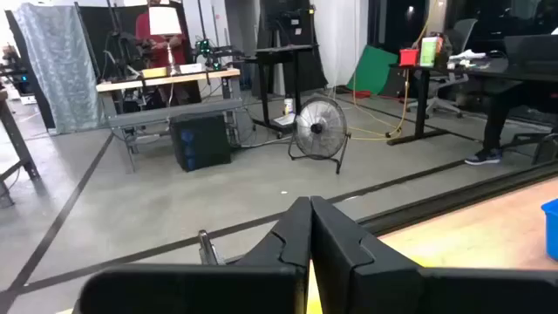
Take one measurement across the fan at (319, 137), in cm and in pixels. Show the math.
Real span ≈ 51.7 cm
Endpoints: (313, 159), (330, 100)
Span in the image = √((330 - 313)² + (159 - 100)²) = 61 px
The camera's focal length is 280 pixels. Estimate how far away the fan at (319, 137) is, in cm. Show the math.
Depth = focal length · real span / span in the image = 280 · 51.7 / 61 = 237.3 cm
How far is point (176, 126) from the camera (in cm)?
234.8
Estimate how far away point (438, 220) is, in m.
0.37
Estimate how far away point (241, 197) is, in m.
2.08
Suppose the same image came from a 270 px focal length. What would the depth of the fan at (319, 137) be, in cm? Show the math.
Depth = focal length · real span / span in the image = 270 · 51.7 / 61 = 228.8 cm
